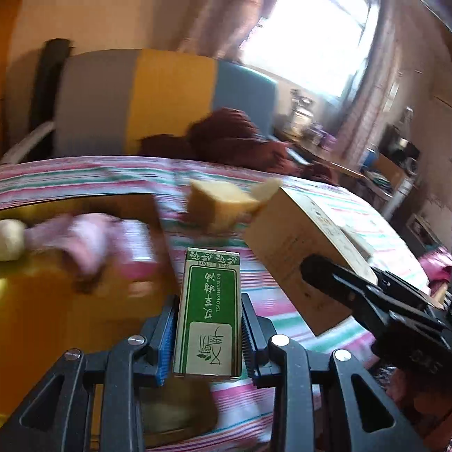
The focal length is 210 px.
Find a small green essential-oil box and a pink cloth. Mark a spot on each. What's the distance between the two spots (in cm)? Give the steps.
Small green essential-oil box: pixel (210, 309), depth ≈ 9.7 cm
Pink cloth: pixel (86, 236), depth ≈ 19.1 cm
Offset in the image plane ≈ 12.8 cm
Depth offset = 19.1 − 9.7 = 9.4 cm
Total distance = √(offset in the image plane² + depth offset²) = √(12.8² + 9.4²) = 15.9 cm
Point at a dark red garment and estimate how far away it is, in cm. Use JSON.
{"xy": [236, 139], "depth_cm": 49.4}
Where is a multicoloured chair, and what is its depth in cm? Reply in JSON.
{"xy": [159, 101], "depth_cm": 77.0}
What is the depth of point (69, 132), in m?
0.711
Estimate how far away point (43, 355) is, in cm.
13.8
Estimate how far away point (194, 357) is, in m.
0.083
